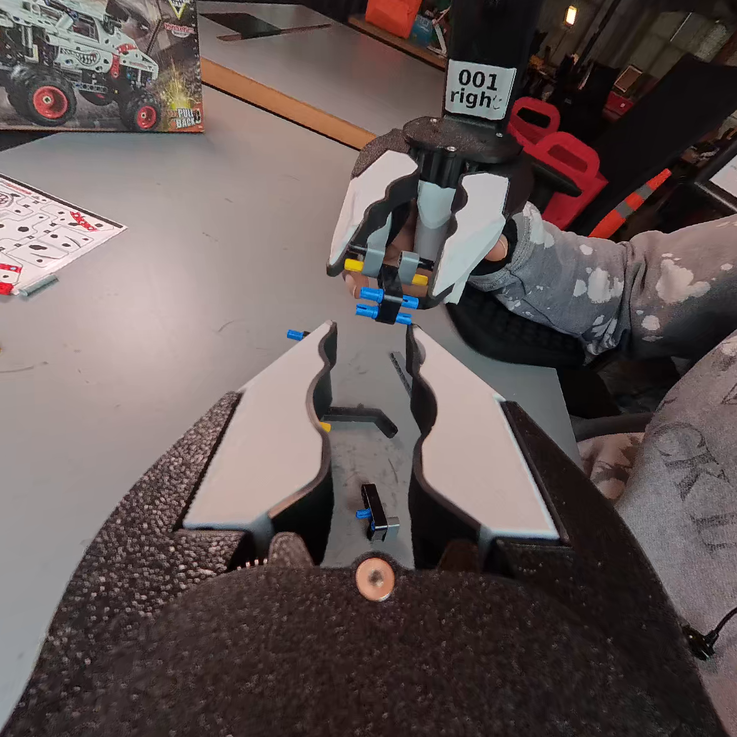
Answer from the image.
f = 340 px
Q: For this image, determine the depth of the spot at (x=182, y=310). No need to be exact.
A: Approx. 26 centimetres
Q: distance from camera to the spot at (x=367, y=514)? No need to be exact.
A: Approx. 20 centimetres
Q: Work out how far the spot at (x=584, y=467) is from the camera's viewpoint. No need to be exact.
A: Approx. 29 centimetres
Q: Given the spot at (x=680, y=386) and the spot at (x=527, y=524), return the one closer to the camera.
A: The spot at (x=527, y=524)
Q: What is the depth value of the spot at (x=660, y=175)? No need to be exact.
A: Approx. 163 centimetres
